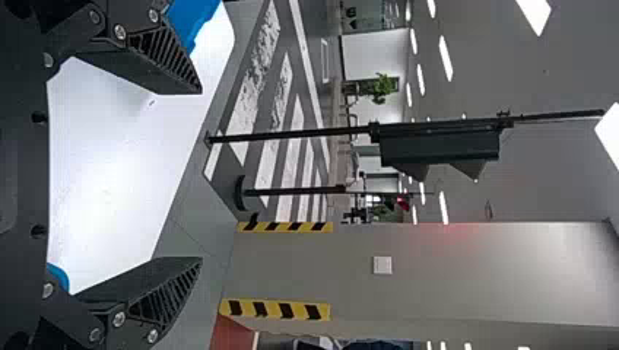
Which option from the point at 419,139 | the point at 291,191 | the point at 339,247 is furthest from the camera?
the point at 291,191

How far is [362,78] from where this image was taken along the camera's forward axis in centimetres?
923.5

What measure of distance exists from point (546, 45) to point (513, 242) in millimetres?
1967

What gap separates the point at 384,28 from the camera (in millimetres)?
8446

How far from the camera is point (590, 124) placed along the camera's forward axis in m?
2.31

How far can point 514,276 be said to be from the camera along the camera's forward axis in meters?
2.03

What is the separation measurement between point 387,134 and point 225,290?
1.60m

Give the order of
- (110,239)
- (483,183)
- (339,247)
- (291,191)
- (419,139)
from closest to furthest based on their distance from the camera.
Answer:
(110,239)
(419,139)
(339,247)
(291,191)
(483,183)

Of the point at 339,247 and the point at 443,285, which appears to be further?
the point at 339,247

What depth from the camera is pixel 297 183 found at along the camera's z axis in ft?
15.32

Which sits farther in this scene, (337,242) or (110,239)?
(337,242)

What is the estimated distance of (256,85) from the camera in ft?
10.45

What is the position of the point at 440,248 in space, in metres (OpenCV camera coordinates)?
(0.886, 0.530, 2.229)

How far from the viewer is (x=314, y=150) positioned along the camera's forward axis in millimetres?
6109

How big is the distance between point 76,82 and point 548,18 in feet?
11.90

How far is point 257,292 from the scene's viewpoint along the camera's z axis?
7.444ft

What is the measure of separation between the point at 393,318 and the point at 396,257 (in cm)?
41.3

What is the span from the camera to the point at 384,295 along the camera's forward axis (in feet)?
6.91

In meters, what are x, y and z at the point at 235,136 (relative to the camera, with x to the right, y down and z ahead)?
(-0.534, -0.253, 2.152)

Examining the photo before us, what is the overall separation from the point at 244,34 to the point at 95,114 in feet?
9.24

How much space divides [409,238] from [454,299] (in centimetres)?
49.4

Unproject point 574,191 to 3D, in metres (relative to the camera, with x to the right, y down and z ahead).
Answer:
(2.079, 0.146, 2.513)

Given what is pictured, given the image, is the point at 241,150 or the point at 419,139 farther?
the point at 241,150
